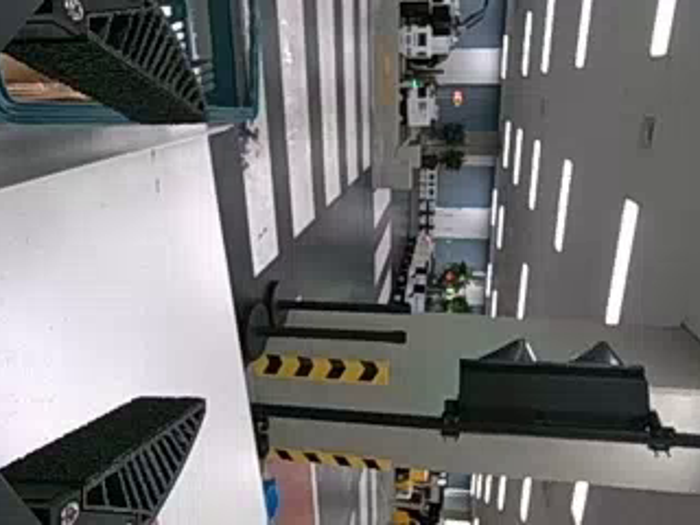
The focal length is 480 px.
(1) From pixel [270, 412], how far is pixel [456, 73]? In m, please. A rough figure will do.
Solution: 13.5 m
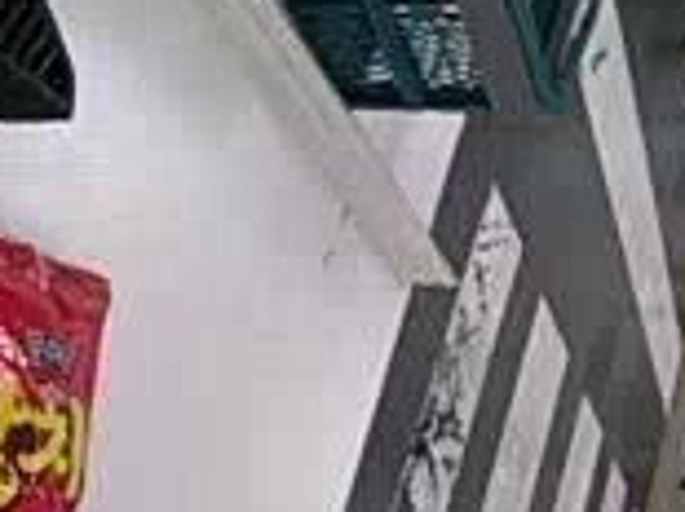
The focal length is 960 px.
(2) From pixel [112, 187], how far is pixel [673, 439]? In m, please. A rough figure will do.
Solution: 6.5 m
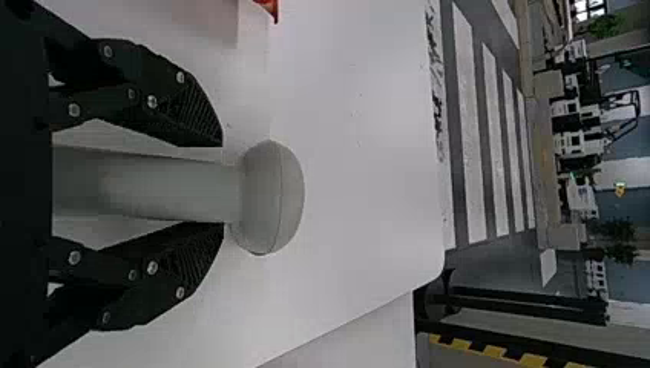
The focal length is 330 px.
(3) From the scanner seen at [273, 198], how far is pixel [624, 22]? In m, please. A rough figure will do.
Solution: 15.7 m
